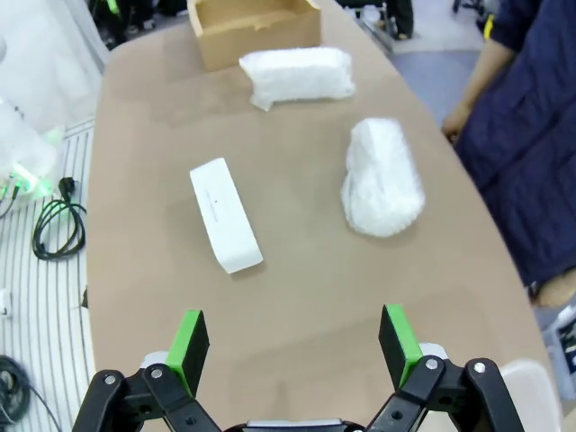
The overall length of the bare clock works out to 13.8 cm.
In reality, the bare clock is 4.7 cm wide.
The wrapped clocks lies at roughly 48.2 cm from the camera.
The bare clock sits 36.5 cm from the camera.
